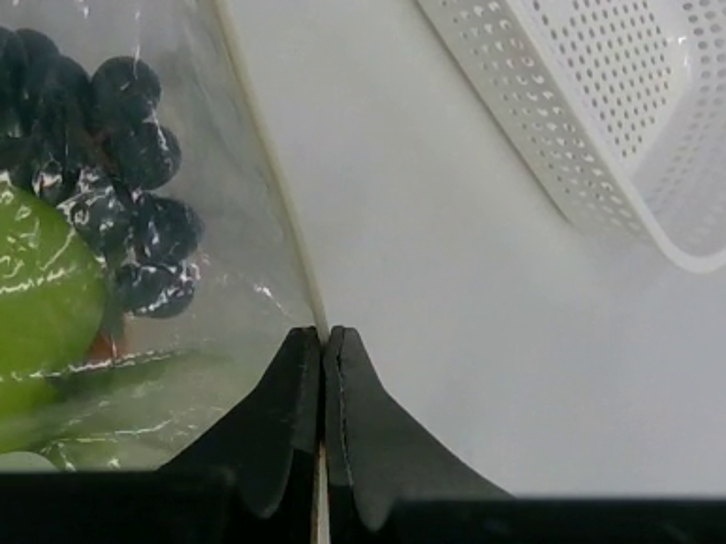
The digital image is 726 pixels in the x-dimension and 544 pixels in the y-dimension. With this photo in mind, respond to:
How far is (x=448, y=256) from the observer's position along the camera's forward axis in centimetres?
45.1

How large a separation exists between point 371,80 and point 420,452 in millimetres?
347

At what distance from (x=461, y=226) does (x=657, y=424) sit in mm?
261

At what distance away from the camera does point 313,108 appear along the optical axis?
1.273ft

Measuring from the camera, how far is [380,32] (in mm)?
410

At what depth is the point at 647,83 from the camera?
551 millimetres

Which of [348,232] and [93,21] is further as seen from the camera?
[348,232]

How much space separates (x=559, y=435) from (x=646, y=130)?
23.2cm

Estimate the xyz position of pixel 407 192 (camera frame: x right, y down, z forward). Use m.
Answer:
(0.025, -0.046, 0.429)

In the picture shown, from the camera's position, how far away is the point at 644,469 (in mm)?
583

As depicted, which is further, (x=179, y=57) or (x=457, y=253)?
(x=457, y=253)

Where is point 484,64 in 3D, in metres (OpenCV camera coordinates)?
(0.068, -0.118, 0.419)

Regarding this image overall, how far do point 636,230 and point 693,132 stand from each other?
0.523 feet

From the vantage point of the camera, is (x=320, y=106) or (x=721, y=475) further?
(x=721, y=475)

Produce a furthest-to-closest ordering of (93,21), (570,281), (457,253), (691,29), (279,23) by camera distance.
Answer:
(691,29), (570,281), (457,253), (279,23), (93,21)

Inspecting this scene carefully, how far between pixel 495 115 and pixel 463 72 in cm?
3.5

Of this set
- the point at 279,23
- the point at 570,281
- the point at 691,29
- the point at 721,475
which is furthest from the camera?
the point at 721,475

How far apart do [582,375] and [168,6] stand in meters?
0.37

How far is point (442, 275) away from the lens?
1.472 ft

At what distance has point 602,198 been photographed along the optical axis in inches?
17.46

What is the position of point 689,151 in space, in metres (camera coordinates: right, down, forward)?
(0.238, -0.088, 0.547)

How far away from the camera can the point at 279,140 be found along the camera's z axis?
377 mm

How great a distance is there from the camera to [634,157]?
0.55 m
